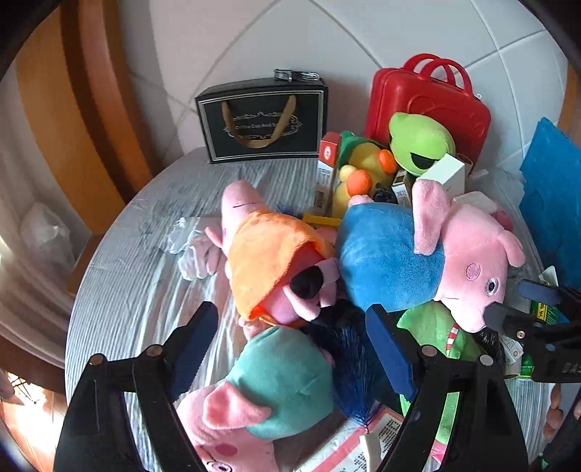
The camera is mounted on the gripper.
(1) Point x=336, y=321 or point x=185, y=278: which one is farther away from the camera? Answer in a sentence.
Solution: Point x=185, y=278 is the more distant one.
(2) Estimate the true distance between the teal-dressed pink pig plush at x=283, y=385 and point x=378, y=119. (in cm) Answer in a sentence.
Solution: My estimate is 46.3 centimetres.
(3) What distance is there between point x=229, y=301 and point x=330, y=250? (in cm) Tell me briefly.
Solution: ~15.8 centimetres
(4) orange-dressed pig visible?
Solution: yes
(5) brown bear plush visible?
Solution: no
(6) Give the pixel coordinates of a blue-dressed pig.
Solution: x=392, y=253
